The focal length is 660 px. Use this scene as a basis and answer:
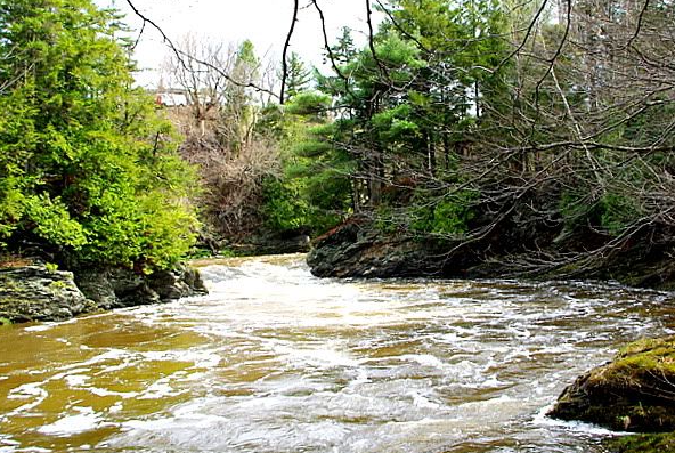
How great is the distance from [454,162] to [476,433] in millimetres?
5081

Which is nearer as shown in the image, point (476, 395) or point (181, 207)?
point (476, 395)

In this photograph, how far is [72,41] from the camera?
1296 centimetres

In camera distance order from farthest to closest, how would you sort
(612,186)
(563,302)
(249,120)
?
(249,120), (563,302), (612,186)

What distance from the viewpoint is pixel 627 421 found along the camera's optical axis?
4021 mm

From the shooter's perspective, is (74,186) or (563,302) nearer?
(563,302)

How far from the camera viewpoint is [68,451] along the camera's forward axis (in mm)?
4683

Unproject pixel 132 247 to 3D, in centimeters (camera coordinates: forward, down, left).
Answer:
(1339, 40, 407)

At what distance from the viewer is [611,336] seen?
780 centimetres

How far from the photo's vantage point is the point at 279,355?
25.1 ft

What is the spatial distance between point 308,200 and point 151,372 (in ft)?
58.5

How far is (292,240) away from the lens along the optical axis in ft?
100

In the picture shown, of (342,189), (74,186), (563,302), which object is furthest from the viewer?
(342,189)

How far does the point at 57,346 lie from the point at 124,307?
4197 mm

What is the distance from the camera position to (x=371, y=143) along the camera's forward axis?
17.5m

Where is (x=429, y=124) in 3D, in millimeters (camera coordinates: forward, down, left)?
(17349, -2700, -2444)

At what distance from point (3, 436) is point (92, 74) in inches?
383

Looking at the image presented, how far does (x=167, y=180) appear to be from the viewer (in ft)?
48.5

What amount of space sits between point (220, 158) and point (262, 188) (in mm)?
2586

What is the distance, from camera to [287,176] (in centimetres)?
2153

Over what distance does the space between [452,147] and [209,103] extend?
20.5 m

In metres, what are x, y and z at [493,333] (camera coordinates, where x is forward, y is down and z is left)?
(8.48, 1.39, -2.02)

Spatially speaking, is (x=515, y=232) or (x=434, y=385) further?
(x=515, y=232)
